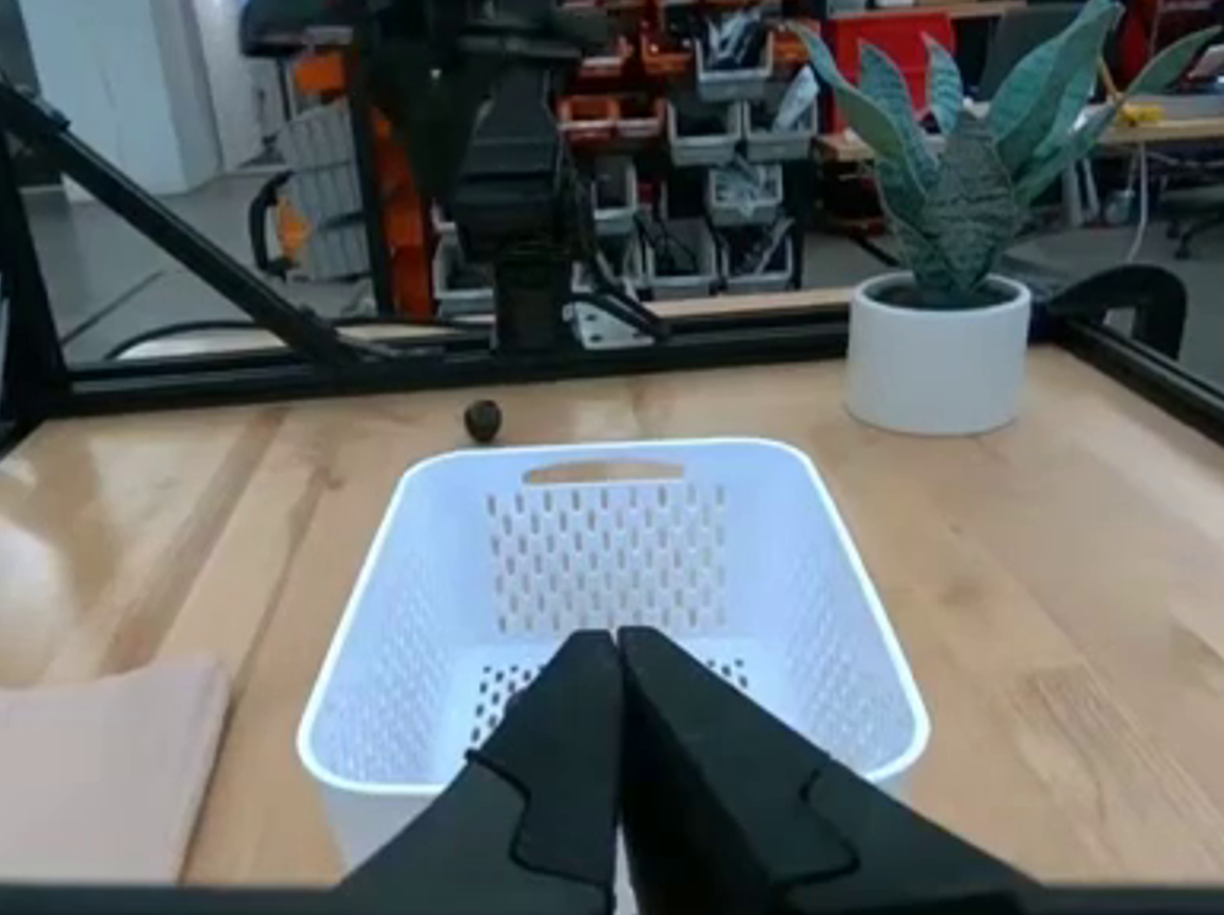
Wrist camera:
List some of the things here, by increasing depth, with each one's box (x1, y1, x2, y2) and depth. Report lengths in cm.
1. gray storage bin: [693, 35, 773, 102]; 232.8 cm
2. gray storage bin: [741, 83, 823, 162]; 237.7 cm
3. gray storage bin: [668, 98, 741, 168]; 241.6 cm
4. gray storage bin: [706, 165, 785, 229]; 247.2 cm
5. gray storage bin: [645, 219, 719, 299]; 263.7 cm
6. gray storage bin: [283, 162, 362, 226]; 309.7 cm

